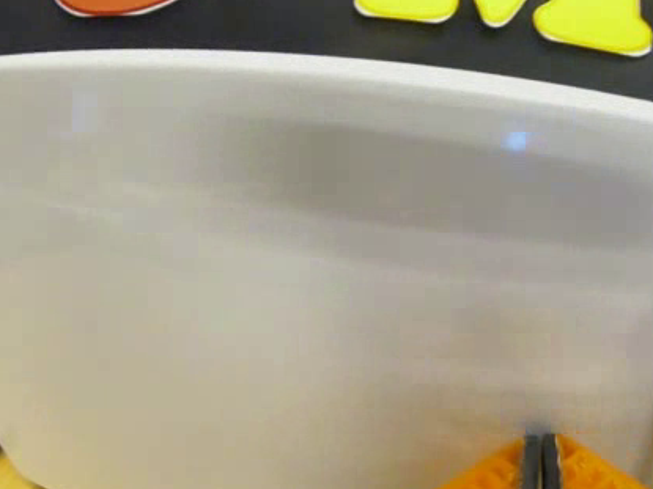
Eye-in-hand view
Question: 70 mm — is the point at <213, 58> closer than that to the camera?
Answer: No.

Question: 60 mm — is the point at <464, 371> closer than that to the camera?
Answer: No.

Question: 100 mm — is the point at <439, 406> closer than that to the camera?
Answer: No.

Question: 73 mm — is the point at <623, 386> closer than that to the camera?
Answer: No.

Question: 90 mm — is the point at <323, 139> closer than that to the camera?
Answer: No.

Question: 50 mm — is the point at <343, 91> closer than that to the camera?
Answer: No.

